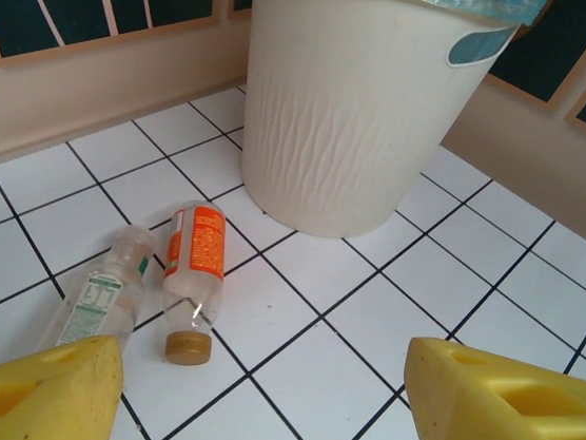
**Question:** Should I tell a person facing the camera to turn to their left from the orange-labelled bottle at (194, 255) to find the green-labelled bottle at (96, 298)?
**Answer:** No

**Question:** Suppose the green-labelled bottle at (96, 298) got nudged directly away from the orange-labelled bottle at (194, 255). Would it move to the right or left in the image?
**Answer:** Left

